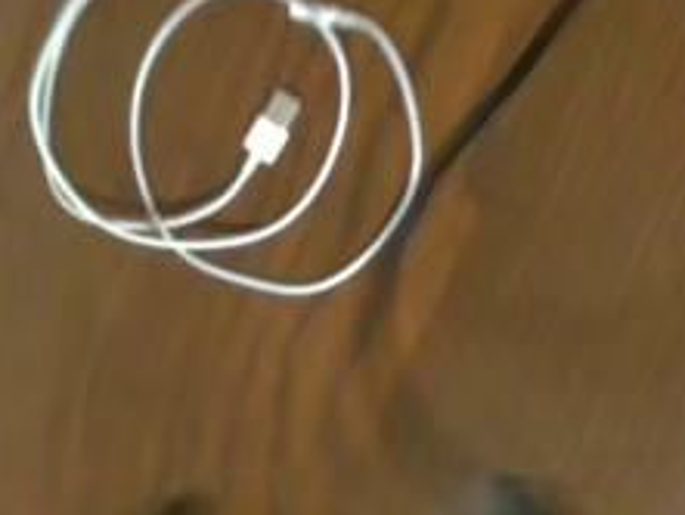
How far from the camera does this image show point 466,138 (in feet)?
1.165

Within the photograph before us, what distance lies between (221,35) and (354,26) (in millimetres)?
57

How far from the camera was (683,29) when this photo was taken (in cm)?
33.0

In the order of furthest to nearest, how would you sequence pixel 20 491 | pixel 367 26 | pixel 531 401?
pixel 20 491 > pixel 367 26 > pixel 531 401

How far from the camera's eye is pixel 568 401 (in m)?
0.341

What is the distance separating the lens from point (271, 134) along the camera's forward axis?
0.381 metres

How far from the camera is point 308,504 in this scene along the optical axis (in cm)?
37.5

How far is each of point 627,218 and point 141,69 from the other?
0.202 meters

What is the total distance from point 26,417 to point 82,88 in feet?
0.463

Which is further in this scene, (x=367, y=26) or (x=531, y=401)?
(x=367, y=26)

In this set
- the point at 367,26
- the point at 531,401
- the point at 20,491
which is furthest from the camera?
the point at 20,491

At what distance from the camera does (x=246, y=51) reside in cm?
39.0

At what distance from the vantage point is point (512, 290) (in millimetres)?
349

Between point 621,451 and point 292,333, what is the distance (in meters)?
0.124

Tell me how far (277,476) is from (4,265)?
0.506 feet

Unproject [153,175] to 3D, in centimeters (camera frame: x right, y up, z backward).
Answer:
(-7.7, 3.3, -40.5)

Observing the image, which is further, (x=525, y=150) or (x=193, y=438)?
(x=193, y=438)

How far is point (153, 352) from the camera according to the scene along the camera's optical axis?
1.321ft

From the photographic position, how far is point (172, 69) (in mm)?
403

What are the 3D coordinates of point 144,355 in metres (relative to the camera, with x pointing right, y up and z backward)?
(-0.080, -0.039, -0.405)

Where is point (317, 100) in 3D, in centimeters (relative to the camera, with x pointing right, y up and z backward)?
(-1.0, 5.9, -37.9)

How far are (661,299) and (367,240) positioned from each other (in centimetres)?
10.5
